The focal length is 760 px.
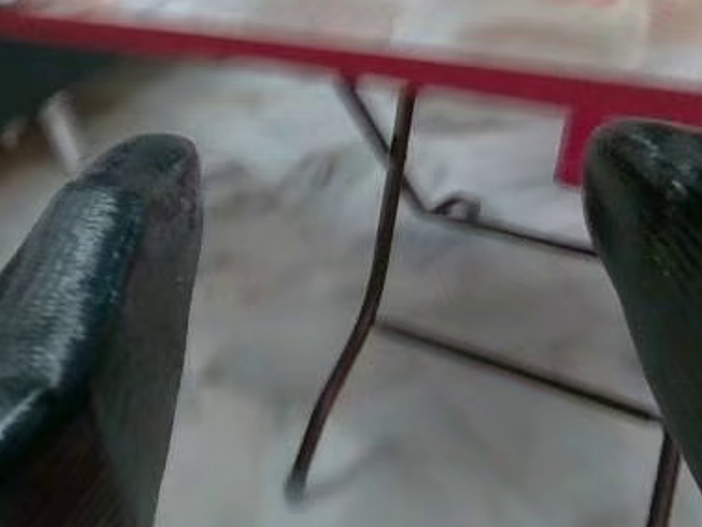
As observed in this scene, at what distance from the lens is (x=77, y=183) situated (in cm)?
7.2

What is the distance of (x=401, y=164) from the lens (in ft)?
3.28

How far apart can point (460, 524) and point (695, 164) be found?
92.5cm

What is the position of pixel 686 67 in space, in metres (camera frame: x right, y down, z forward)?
(0.129, -0.076, 0.292)

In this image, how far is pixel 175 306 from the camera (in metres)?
0.08

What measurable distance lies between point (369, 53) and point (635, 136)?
10.76 inches

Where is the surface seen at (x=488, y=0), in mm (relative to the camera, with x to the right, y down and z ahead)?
(67, -129, 365)

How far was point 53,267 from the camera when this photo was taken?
6.1cm

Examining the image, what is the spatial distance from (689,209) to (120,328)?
0.175 ft

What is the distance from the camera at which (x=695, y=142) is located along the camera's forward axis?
79 mm

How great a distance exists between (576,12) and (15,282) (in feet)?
1.08

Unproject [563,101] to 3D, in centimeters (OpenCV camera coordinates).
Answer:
(8.5, -6.6, 30.4)

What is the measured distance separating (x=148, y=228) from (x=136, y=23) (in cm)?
39.5

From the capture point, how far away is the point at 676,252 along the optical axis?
0.08m

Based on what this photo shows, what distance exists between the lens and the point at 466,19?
0.35 meters

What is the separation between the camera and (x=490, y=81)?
1.041ft

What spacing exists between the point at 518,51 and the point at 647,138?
0.25 m

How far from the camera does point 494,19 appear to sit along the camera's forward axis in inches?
13.70
